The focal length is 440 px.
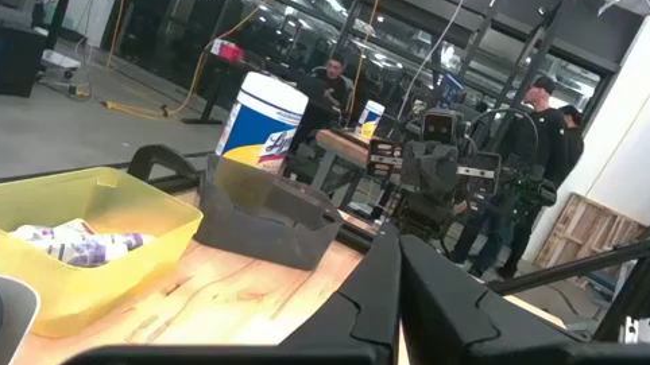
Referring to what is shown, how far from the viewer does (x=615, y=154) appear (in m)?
4.105

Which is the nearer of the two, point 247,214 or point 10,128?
point 247,214

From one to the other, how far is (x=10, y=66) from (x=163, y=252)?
11.775ft

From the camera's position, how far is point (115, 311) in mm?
388

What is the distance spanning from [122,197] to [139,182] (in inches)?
1.03

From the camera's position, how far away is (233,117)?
69.0cm

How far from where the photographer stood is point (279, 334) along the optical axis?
44.9 centimetres

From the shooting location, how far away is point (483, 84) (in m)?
4.362

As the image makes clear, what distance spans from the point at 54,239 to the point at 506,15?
4759mm

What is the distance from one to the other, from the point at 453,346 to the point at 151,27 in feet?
17.907

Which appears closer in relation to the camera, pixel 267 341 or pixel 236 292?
pixel 267 341

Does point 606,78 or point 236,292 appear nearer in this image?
point 236,292

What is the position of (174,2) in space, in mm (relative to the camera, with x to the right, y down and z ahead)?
(-1612, -1955, 4799)

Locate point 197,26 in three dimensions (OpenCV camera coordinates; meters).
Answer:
(-1.362, -1.690, 4.783)

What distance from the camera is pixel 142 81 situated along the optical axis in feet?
16.270

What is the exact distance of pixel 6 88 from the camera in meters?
3.270

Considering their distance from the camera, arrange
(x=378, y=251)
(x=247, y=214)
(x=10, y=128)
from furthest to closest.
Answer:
1. (x=10, y=128)
2. (x=247, y=214)
3. (x=378, y=251)

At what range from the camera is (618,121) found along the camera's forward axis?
13.354 feet

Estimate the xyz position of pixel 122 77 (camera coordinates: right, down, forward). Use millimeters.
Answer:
(-2221, -1163, 4963)

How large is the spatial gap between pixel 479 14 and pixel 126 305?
467.4 centimetres

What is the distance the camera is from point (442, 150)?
562 millimetres

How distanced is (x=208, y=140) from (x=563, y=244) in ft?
12.475

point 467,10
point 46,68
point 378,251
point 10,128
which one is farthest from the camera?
point 467,10
